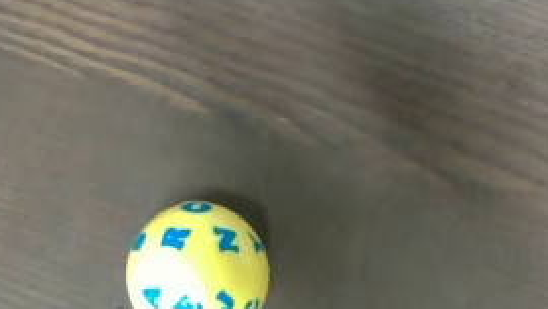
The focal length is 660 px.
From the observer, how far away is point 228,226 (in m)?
0.290

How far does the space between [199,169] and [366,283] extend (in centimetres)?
10.8

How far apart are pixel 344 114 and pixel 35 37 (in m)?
0.183

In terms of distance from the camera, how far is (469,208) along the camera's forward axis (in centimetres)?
35.4

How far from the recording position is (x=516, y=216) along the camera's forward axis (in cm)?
35.3

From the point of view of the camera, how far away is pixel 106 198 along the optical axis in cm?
35.3

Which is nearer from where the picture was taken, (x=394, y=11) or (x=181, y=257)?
(x=181, y=257)

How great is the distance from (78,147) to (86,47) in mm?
61

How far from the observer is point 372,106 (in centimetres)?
37.5

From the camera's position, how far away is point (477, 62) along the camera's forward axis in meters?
0.386

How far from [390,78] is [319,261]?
0.114m

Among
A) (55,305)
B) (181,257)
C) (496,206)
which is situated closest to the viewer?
(181,257)

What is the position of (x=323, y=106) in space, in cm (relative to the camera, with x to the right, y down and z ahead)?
(2.8, -2.6, 37.4)

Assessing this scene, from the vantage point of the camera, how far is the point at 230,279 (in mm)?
279

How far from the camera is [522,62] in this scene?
0.386m

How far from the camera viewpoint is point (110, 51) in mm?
385

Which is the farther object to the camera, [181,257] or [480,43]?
[480,43]

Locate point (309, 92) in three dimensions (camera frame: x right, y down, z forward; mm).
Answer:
(20, -34, 377)

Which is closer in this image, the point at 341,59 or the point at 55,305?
the point at 55,305

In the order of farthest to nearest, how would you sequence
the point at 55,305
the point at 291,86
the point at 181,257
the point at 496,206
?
the point at 291,86, the point at 496,206, the point at 55,305, the point at 181,257

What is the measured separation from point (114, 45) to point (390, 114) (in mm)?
162

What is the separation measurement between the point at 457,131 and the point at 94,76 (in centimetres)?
20.6

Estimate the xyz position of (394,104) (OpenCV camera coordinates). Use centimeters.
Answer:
(6.8, -2.7, 37.5)
